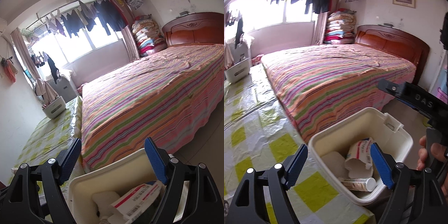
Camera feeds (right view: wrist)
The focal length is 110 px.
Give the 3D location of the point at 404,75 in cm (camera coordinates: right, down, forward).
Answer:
(78.9, -43.2, 98.0)

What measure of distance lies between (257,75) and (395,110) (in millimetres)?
1347

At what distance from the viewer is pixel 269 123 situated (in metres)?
0.236

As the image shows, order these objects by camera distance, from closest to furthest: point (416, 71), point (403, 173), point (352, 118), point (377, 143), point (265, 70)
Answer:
point (403, 173), point (352, 118), point (377, 143), point (265, 70), point (416, 71)

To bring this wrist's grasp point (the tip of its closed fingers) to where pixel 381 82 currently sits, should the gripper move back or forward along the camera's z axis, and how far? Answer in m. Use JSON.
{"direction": "forward", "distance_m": 0.022}

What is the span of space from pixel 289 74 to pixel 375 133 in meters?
0.452

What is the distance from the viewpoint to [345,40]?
2.104 metres

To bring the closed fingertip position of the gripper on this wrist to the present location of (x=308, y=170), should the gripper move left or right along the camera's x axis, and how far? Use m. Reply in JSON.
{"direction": "left", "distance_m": 0.052}

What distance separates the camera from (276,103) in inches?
11.74

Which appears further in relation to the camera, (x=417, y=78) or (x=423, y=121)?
(x=417, y=78)

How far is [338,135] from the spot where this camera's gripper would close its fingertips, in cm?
12.3

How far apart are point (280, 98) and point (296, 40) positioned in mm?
2666

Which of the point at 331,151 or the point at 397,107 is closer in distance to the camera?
the point at 331,151

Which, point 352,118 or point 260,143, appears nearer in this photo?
point 260,143

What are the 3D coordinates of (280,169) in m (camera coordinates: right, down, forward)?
(-0.044, 0.045, 0.066)

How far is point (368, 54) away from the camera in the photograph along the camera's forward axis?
113.3 centimetres

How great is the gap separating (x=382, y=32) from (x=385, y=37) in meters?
0.155

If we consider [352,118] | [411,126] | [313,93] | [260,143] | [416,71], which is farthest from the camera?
[416,71]

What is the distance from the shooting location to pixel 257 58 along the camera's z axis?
1.522 metres

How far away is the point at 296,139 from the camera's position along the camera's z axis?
0.688 feet

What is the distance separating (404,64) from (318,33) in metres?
2.289

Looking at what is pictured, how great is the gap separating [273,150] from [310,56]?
2.562ft

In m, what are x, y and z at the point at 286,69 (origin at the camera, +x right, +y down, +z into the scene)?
(-0.279, -0.242, 0.518)

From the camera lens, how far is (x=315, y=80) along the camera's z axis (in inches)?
15.86

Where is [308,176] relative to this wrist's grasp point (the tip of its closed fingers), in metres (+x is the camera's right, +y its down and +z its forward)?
(-0.052, 0.070, 0.024)

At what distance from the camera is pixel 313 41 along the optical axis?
2396 mm

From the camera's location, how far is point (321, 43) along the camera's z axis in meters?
2.334
